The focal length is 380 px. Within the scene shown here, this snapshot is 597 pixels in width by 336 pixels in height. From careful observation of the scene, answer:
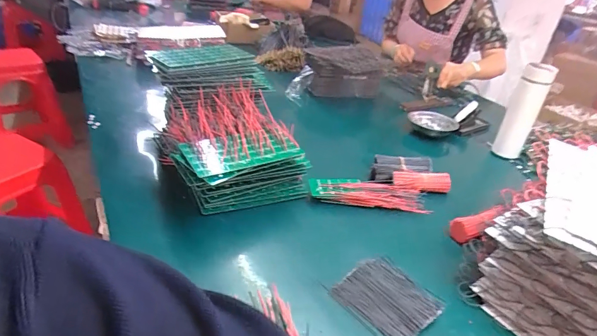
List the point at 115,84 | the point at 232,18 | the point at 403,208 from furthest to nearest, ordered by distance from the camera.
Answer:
the point at 232,18
the point at 115,84
the point at 403,208

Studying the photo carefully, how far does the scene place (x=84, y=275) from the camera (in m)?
0.187

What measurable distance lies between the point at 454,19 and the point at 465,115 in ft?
1.959

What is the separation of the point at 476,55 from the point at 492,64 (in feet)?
0.581

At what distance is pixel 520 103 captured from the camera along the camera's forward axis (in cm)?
86.8

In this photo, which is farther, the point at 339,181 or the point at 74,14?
the point at 74,14

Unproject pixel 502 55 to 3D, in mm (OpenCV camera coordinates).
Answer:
(737, -407, 1373)

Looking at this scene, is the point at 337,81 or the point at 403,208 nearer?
the point at 403,208

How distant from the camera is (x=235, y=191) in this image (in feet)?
2.138

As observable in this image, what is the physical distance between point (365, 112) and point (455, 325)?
789mm

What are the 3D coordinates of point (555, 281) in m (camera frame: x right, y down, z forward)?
(0.324, 0.143, 0.479)

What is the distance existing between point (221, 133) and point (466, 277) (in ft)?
1.488

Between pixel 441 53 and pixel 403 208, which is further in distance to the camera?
pixel 441 53

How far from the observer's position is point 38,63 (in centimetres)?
180.7

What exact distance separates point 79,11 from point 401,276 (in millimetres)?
1989

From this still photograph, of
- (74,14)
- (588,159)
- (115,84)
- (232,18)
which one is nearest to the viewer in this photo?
(588,159)

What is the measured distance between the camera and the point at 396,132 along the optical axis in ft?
3.880

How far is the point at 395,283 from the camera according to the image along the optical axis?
529 mm

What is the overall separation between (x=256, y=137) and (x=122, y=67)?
28.25 inches

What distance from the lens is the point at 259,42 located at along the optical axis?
1585 mm

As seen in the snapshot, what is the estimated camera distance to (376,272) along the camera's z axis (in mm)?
539

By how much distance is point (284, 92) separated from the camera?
1162 millimetres

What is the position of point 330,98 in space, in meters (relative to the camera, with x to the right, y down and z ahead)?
(0.100, -0.217, 1.194)
